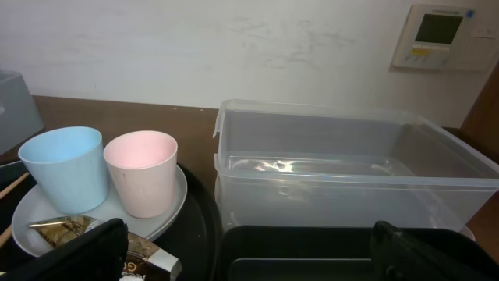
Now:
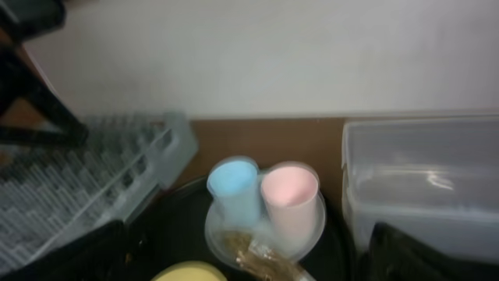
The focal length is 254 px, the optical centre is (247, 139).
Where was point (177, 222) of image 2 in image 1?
out of view
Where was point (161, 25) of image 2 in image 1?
out of view
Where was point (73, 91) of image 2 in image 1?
out of view
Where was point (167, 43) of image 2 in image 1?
out of view
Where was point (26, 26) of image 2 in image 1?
moved
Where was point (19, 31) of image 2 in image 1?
moved
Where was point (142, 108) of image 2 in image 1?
out of view
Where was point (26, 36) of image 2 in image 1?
moved
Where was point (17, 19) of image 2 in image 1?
moved
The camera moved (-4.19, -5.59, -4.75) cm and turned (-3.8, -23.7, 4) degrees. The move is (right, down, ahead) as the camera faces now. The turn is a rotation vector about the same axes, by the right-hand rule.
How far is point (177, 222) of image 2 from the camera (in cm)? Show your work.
Match in image 1: out of view, so can't triangulate
Depth by eye ≈ 43.5 cm
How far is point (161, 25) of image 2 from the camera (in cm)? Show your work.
Match in image 1: out of view, so can't triangulate
Depth by eye ≈ 65.5 cm
